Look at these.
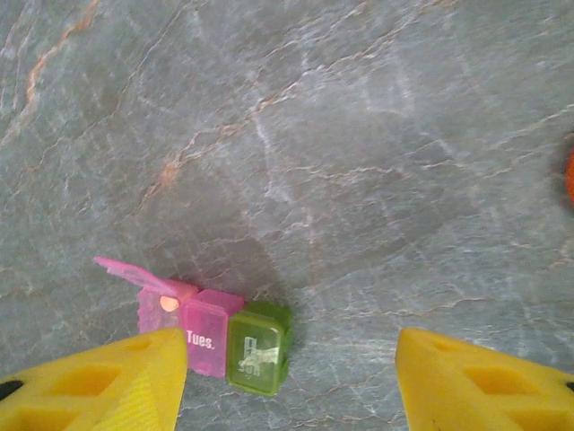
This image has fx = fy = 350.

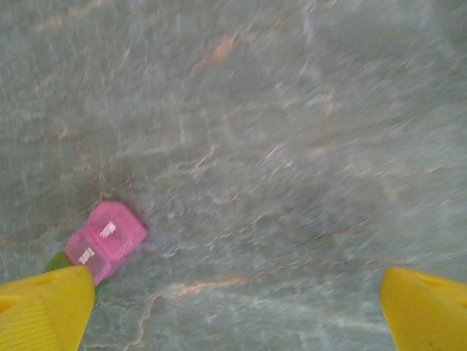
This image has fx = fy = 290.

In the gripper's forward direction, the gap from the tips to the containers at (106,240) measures 9.9 cm.
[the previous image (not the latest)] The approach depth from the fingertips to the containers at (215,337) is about 6.4 cm.
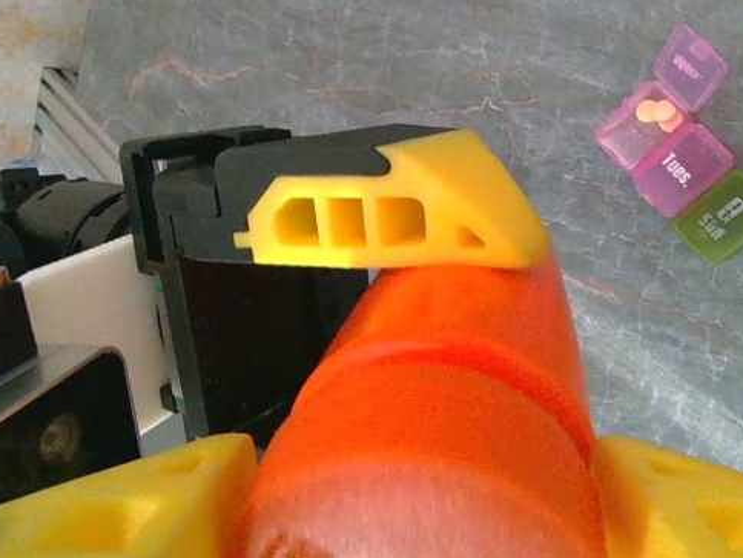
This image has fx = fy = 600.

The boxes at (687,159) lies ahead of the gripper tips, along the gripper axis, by 19.4 cm.
